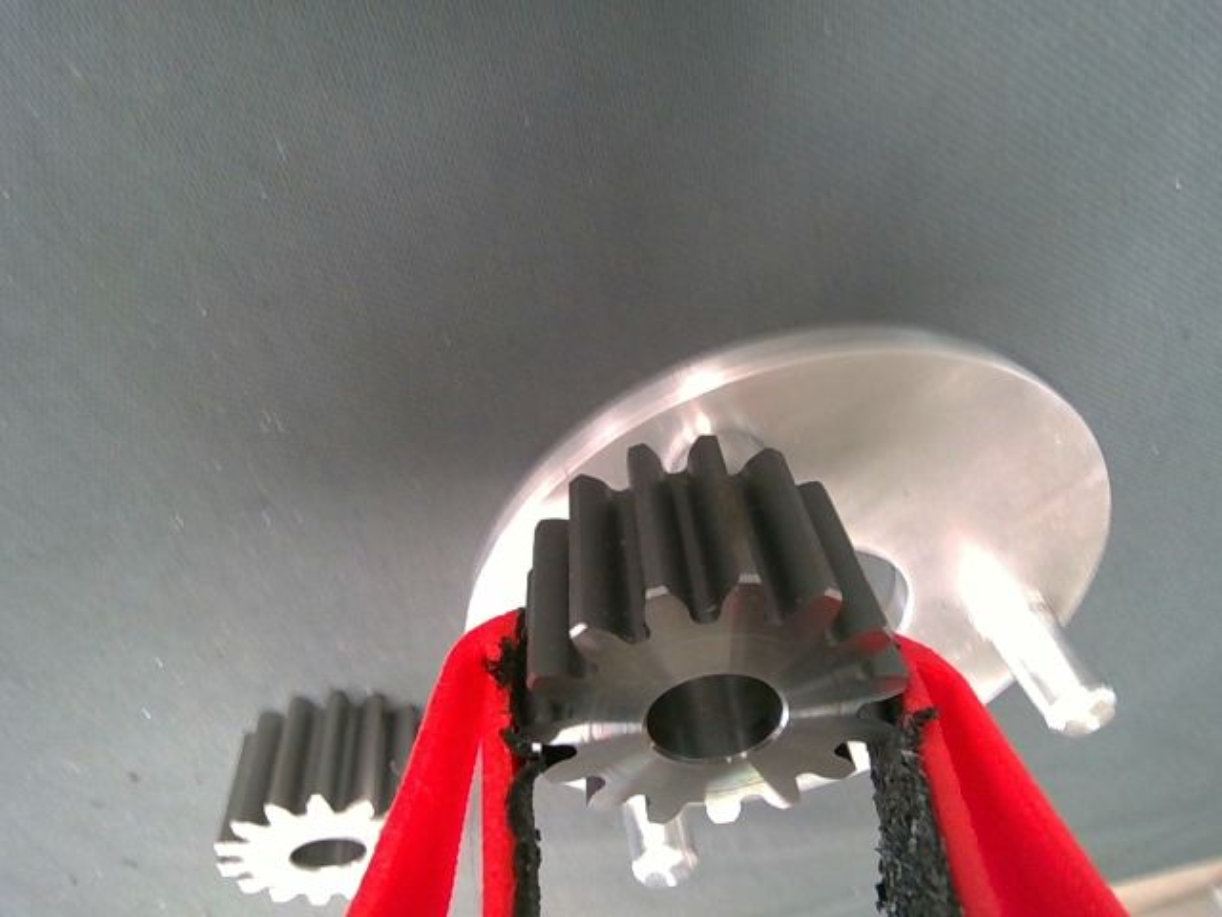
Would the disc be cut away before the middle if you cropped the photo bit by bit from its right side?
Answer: yes
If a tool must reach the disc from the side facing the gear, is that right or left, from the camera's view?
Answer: left
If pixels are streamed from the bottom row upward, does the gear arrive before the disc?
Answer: yes
